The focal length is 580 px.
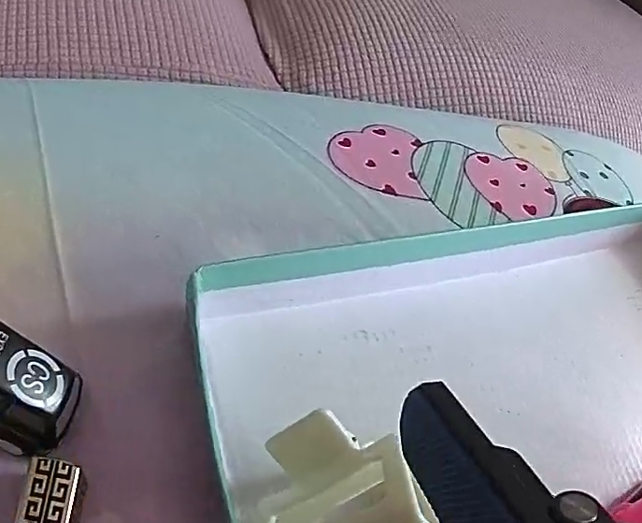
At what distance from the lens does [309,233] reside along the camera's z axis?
0.258 metres

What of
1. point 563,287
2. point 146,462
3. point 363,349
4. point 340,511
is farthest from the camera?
point 563,287

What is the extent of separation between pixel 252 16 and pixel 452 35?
7.24 inches

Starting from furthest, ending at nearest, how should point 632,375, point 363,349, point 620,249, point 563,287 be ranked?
point 620,249
point 563,287
point 632,375
point 363,349

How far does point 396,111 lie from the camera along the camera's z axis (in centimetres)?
35.1

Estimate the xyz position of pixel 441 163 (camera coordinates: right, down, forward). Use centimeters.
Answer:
(7.0, -5.4, 32.1)

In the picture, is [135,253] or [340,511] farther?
[135,253]

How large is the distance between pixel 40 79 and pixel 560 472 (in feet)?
1.091

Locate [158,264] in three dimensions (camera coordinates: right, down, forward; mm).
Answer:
(-65, 1, 224)

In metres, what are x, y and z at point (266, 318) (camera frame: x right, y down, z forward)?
(-0.020, 0.022, 0.217)

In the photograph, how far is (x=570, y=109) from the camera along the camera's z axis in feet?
1.558

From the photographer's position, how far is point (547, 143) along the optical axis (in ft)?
1.236

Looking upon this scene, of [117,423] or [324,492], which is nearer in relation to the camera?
[324,492]

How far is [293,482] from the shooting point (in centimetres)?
16.0

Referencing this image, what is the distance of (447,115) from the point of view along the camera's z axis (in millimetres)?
365

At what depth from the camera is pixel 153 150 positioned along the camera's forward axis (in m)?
0.267

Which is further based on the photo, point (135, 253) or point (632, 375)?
point (632, 375)

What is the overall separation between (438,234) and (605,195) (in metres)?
0.189

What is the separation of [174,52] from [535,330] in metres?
0.289

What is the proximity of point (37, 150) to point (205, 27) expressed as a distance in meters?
0.202

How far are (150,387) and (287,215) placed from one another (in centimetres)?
10.5

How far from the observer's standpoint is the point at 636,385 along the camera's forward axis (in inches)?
9.69

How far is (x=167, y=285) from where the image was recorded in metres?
0.220
